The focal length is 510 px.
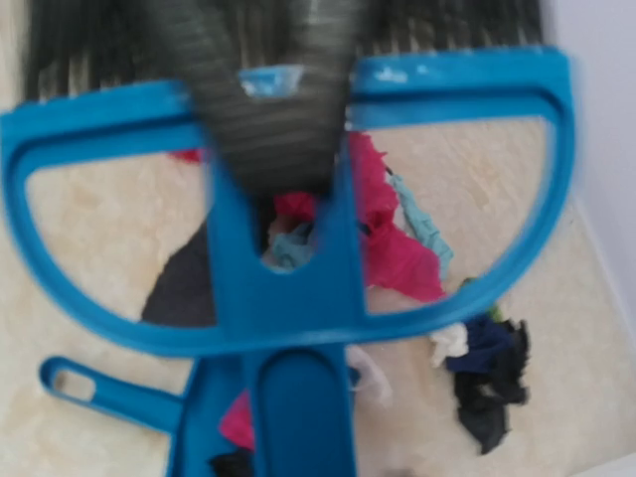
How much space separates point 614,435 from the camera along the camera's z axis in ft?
1.435

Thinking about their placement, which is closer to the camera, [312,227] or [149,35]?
[149,35]

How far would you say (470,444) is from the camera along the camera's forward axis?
35.3 cm

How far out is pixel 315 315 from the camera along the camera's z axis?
3.35 inches

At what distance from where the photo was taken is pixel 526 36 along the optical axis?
0.260 ft

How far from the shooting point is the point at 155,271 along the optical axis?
0.996 ft

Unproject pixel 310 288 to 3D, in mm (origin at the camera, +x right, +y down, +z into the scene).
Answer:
(0, 8, 85)

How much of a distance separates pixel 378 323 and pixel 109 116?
0.057 metres

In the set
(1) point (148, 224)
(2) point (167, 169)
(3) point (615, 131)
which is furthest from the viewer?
(3) point (615, 131)

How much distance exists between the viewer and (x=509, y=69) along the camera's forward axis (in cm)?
7.8

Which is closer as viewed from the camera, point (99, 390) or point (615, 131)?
point (99, 390)

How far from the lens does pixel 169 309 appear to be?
0.286 m

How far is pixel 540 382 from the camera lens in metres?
0.420

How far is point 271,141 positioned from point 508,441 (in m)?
0.379

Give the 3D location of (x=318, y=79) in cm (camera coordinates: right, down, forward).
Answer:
(0.1, -2.5, 7.6)

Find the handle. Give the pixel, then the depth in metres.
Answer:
(298, 417), 0.089 metres

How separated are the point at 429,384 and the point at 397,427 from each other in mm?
47

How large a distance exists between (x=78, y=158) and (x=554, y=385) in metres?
0.456
